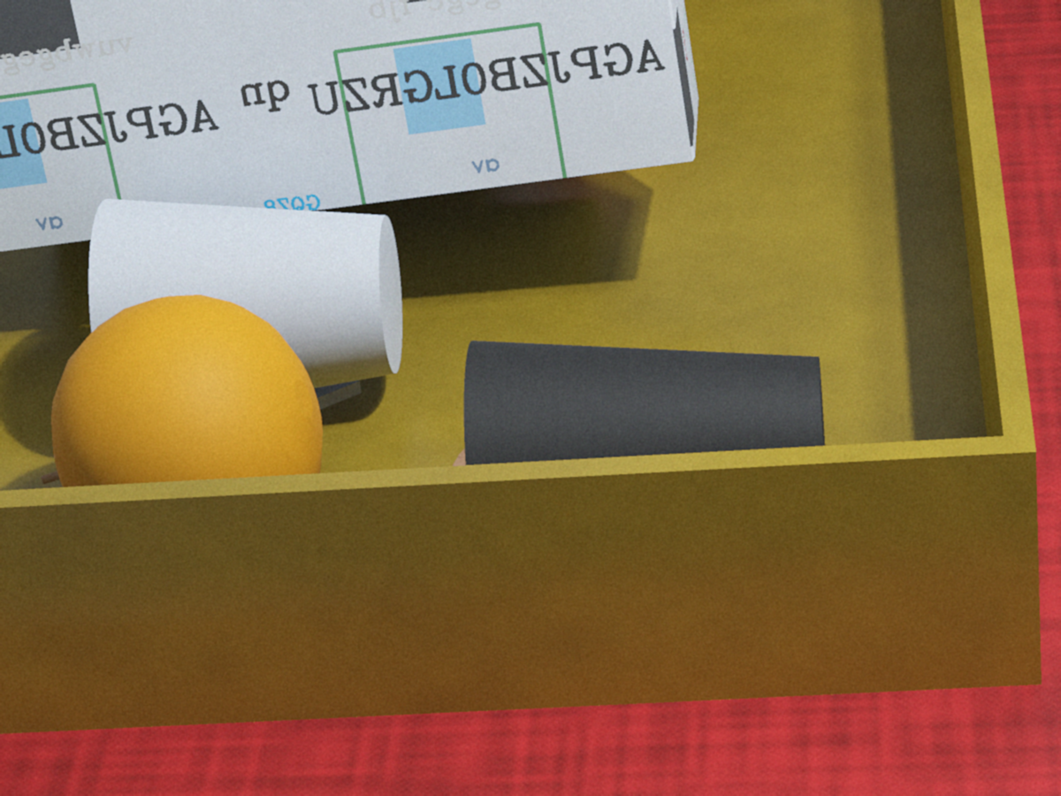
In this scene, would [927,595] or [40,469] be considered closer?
[927,595]

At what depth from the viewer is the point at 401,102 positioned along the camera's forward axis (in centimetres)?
103.8

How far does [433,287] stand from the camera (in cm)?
109.9

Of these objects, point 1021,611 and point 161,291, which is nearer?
point 1021,611

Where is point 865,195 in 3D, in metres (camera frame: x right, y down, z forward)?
(0.109, -0.066, 1.119)

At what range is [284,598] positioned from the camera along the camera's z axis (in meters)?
0.91

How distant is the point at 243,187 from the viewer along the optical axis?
105.2 cm

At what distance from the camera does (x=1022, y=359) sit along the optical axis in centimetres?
90.2

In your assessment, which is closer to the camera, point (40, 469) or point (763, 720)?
point (763, 720)

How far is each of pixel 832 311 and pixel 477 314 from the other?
0.11 metres

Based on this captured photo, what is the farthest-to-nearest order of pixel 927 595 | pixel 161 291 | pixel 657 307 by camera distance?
pixel 657 307 > pixel 161 291 > pixel 927 595

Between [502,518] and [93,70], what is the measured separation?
0.24 m

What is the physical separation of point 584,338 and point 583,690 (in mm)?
176

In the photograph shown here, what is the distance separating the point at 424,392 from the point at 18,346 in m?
0.14

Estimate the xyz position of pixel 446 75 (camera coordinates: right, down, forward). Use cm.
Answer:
(-2.5, -9.7, 103.3)

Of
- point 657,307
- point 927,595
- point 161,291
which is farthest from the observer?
point 657,307

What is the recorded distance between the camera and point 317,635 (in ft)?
2.99

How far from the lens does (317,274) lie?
1006 millimetres

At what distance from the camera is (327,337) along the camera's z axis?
1.01 metres

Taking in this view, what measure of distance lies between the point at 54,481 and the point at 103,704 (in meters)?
0.12

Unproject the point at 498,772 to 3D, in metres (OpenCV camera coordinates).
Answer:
(-0.008, 0.098, 0.901)

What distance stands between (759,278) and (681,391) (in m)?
0.17

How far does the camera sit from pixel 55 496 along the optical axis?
2.935ft
